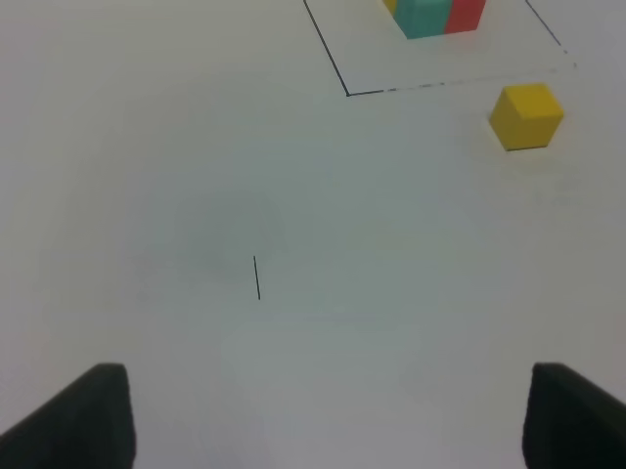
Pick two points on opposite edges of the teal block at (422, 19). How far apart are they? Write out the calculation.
Actual size ≈ 5.2 cm
Edges: (395, 19), (447, 19)
Size in pixels = 447 - 395 = 52 px
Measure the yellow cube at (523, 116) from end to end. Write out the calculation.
Actual size ≈ 6.0 cm
Edges: (490, 120), (563, 113)
Size in pixels = sqrt((563 - 490)^2 + (120 - 113)^2) = 73 px
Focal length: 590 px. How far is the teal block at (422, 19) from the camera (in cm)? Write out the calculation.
Distance from the camera = focal length * actual size / size in pixels = 590 * 5.2 / 52 = 59.0 cm
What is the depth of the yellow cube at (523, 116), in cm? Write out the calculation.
Distance from the camera = focal length * actual size / size in pixels = 590 * 6.0 / 73 = 48.5 cm
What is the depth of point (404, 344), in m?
0.397
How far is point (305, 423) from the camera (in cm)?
36.1
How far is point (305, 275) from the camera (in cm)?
42.3
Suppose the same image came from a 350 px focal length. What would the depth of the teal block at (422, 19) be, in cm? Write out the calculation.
Distance from the camera = focal length * actual size / size in pixels = 350 * 5.2 / 52 = 35.0 cm
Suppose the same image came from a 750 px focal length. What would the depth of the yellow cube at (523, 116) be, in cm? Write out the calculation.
Distance from the camera = focal length * actual size / size in pixels = 750 * 6.0 / 73 = 61.6 cm
